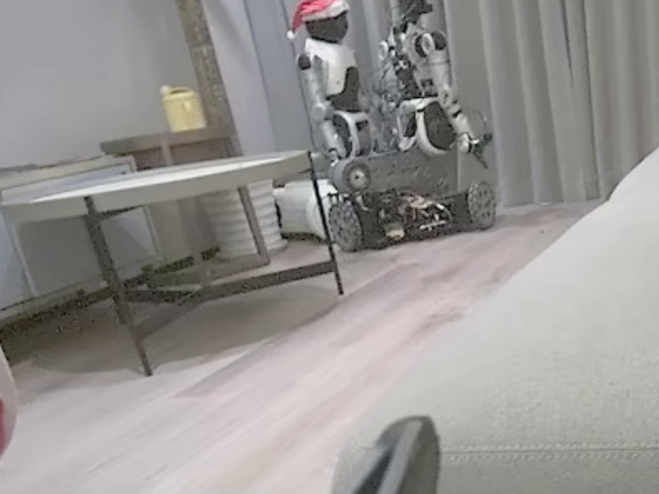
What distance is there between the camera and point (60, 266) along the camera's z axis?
289.2 cm

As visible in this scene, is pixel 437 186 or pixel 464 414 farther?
pixel 437 186

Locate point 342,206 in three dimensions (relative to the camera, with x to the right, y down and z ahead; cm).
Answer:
(6.3, -16.5, 362.8)

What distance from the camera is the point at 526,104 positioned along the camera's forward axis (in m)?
3.858

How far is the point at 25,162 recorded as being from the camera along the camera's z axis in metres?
3.267

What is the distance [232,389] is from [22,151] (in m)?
1.588

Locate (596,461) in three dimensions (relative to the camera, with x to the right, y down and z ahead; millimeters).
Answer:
(184, 152, 557)

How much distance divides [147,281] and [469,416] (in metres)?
2.660

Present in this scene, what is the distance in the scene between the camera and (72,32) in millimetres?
3518

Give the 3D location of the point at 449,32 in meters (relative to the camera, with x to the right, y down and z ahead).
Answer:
(0.551, -0.980, 3.964)

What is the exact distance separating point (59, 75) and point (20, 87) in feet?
0.568

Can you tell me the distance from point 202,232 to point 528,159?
1.470m

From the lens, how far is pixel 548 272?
1.001m

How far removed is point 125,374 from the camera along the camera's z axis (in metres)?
2.338

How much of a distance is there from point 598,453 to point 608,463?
11 millimetres

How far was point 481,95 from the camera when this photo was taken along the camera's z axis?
3954 millimetres

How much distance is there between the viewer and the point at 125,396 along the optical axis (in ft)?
7.058

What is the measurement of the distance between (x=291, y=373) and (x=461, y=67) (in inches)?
92.03

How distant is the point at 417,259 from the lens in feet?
10.235
